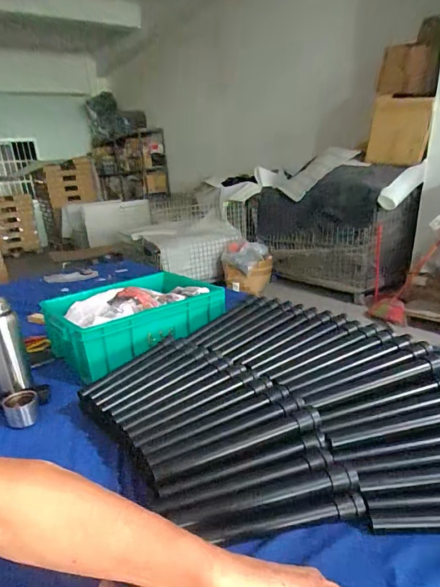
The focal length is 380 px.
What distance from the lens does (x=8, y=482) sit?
0.28 m

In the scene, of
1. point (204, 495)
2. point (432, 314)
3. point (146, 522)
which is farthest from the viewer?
point (432, 314)

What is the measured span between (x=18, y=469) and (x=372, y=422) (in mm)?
465

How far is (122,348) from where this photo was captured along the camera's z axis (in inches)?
32.83

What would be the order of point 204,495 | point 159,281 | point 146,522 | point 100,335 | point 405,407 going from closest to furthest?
point 146,522, point 204,495, point 405,407, point 100,335, point 159,281

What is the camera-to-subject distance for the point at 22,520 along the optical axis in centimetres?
27.4

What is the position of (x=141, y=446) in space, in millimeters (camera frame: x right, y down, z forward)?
(-115, 224, 510)

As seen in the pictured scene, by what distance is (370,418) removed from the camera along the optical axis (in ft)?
1.79

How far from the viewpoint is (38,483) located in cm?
29.2

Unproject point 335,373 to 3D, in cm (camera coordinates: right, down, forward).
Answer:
(18.9, 13.9, 62.5)

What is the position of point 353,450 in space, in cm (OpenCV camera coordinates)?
(18.3, 22.1, 50.7)

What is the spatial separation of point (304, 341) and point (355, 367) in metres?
0.13

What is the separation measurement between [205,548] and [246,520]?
15.9cm

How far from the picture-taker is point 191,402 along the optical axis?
59.6 centimetres

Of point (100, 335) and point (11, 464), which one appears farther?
point (100, 335)

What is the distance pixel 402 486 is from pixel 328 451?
0.10m

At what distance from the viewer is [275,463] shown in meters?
0.49

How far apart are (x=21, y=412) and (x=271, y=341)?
502mm

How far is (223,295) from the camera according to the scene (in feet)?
3.08

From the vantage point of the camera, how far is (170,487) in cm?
45.4

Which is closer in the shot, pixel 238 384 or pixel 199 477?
pixel 199 477

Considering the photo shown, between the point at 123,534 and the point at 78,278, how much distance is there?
1558 millimetres

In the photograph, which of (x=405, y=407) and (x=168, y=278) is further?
(x=168, y=278)
